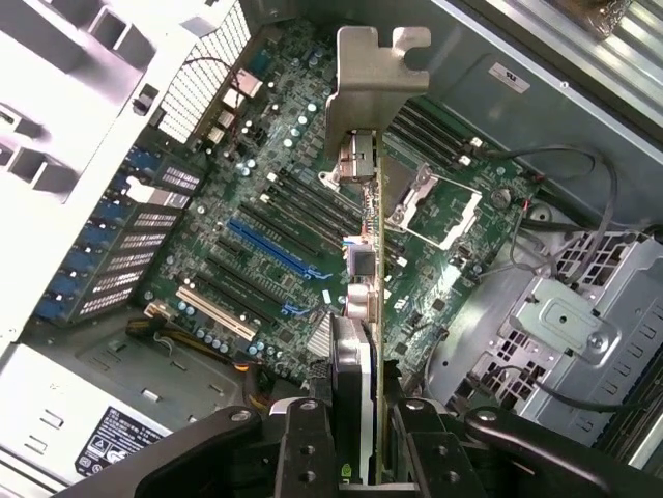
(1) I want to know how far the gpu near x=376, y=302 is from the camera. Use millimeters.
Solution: 133 millimeters
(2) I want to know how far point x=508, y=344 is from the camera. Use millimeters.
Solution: 420 millimeters
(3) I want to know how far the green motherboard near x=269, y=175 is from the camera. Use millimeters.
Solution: 380 millimeters
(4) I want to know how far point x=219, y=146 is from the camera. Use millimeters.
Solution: 393 millimeters
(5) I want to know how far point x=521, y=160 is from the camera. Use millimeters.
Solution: 402 millimeters
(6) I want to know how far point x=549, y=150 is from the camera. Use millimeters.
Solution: 350 millimeters
